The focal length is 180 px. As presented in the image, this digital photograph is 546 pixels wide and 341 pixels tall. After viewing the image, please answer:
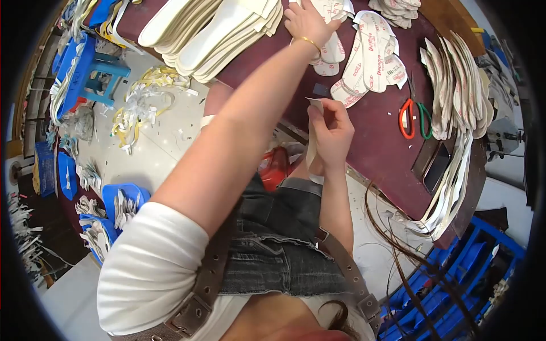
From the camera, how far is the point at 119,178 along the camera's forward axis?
41.74 inches

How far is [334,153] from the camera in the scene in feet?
0.886

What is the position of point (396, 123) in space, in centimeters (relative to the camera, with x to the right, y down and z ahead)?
(30.1, -10.4, 33.6)

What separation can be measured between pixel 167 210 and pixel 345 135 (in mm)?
254

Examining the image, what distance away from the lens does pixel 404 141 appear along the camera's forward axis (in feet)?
1.122

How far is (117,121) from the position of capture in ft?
3.063

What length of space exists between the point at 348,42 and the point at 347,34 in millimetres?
27

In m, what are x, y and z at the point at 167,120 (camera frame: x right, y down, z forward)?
(-0.716, -0.317, 1.012)

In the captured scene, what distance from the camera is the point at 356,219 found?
111.9 cm

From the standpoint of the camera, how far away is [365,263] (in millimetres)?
1177

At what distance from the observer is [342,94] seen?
323 mm

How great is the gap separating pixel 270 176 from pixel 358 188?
82.3 cm

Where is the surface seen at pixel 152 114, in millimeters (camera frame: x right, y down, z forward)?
(-840, -369, 983)

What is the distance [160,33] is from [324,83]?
337 millimetres

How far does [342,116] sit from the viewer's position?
0.807 feet

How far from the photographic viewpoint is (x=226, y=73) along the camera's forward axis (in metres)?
0.333
